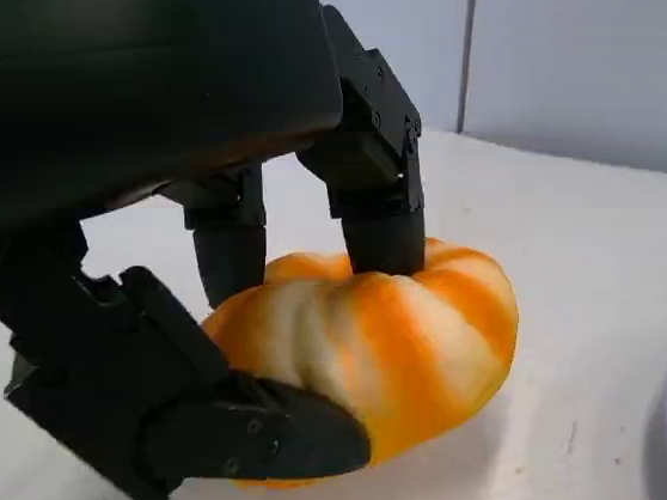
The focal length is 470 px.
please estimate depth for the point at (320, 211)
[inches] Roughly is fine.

14 inches.

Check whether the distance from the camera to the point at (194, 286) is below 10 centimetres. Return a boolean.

False

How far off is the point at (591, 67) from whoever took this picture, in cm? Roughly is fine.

41 centimetres.

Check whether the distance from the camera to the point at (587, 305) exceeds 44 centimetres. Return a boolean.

False

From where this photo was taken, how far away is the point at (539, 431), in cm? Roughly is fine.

19 centimetres.

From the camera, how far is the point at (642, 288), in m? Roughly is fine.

0.27 metres.

